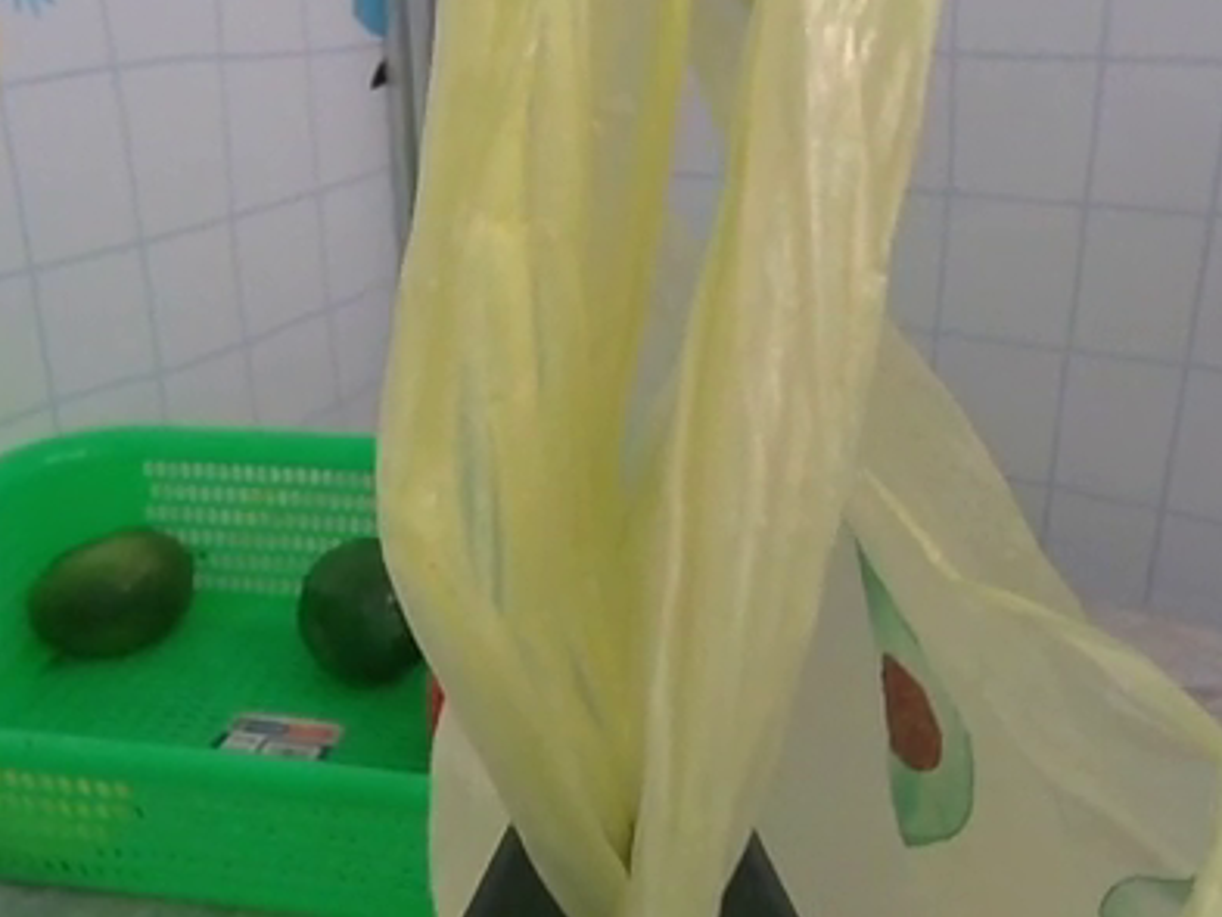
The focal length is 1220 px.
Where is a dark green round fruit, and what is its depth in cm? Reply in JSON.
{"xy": [110, 595], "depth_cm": 59.8}
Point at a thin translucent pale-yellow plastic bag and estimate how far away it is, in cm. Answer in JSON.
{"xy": [726, 579], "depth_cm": 7.6}
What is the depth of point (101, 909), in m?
0.47
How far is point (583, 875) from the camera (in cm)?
6.7
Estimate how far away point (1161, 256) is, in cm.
66.9
